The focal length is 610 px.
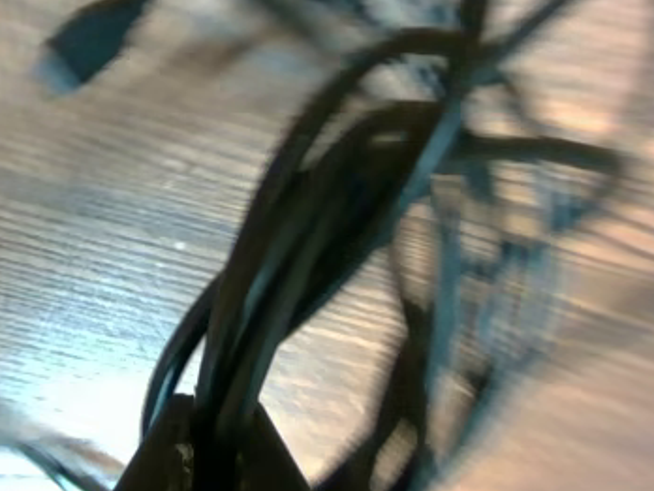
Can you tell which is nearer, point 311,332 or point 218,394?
point 218,394

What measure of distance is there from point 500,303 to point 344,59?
0.11 m

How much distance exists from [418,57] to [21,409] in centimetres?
19.3

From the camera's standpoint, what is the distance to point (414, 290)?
0.24 metres

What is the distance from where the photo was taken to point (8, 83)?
17.8cm

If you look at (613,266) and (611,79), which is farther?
(613,266)

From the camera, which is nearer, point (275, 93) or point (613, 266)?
point (275, 93)

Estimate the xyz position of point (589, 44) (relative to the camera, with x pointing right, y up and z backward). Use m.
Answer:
(0.087, 0.068, -0.220)

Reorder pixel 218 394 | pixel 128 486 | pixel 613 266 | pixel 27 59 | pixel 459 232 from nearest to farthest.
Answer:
pixel 128 486 → pixel 218 394 → pixel 27 59 → pixel 459 232 → pixel 613 266

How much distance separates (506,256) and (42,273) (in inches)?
6.72

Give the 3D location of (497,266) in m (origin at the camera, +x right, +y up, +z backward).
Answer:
(0.062, -0.007, -0.244)

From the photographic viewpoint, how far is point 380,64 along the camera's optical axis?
0.20 meters

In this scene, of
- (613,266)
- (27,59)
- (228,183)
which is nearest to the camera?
(27,59)

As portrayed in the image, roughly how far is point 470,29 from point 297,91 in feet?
0.20

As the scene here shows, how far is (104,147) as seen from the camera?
0.632ft

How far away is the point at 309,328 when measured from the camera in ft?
0.77

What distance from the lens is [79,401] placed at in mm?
225

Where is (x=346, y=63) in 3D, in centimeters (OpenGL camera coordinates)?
(0.6, 6.0, -20.2)

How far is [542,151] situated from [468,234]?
3.8 cm

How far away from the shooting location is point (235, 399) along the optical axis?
8.5 centimetres

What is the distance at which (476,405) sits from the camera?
0.876ft

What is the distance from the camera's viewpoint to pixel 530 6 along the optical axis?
210 millimetres

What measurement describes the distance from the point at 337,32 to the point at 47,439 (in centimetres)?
18.6
